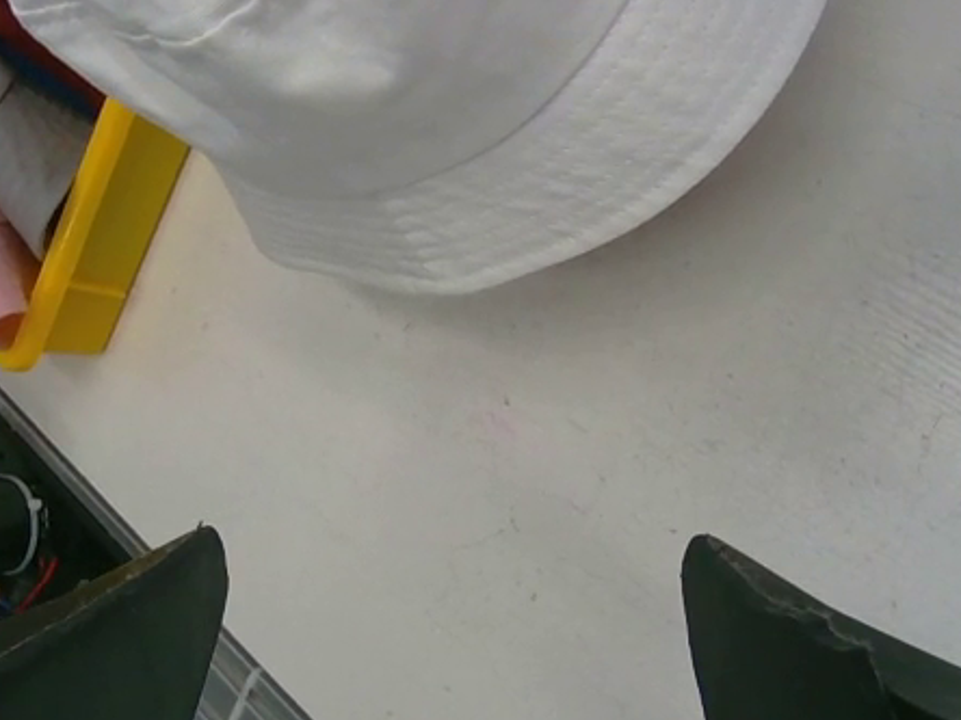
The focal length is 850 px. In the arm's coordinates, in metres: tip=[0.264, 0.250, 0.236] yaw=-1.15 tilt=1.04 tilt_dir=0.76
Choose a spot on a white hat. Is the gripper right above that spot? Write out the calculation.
White hat: pixel (431, 109)
Where the gripper would land: (740, 531)
Offset right in the image: about -0.041 m
Offset up in the image: about 0.112 m
Image right, in the arm's axes = (cos(yaw), sin(yaw)) = (cos(-1.15), sin(-1.15)) = (0.408, -0.913)
Image up, in the arm's axes = (-sin(yaw), cos(yaw)) = (0.913, 0.408)
Move = offset right * image right + offset up * image up = -0.041 * (0.408, -0.913) + 0.112 * (0.913, 0.408) = (0.086, 0.083) m
Goal = tip + move = (0.264, 0.250) + (0.086, 0.083) = (0.350, 0.333) m
Length of the move = sqrt(0.086^2 + 0.083^2) = 0.120 m
Lined up (within 0.02 m)? 0.120 >= 0.02, so no
